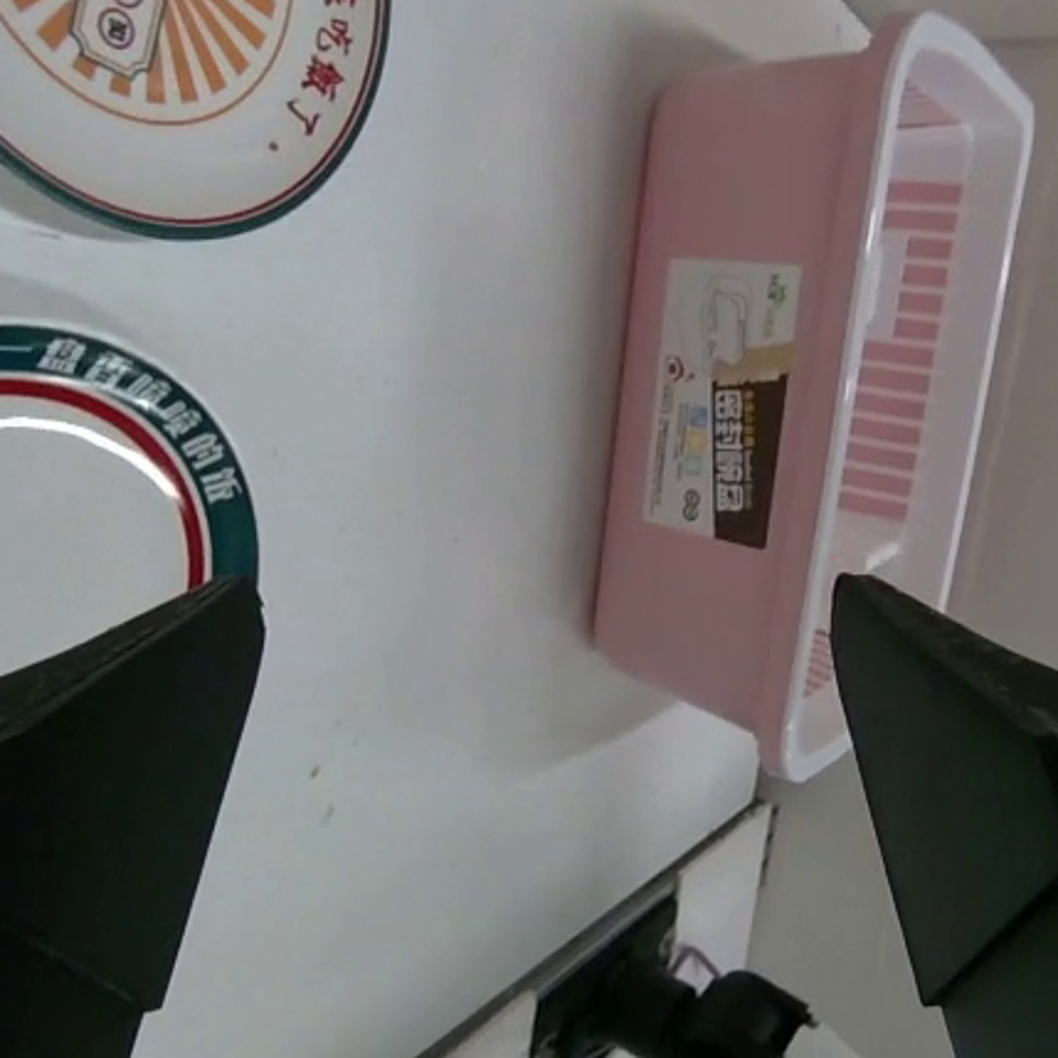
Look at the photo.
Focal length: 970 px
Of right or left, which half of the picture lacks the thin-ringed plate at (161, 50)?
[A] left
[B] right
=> [B] right
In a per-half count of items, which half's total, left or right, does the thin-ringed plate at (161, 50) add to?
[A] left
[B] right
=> [A] left
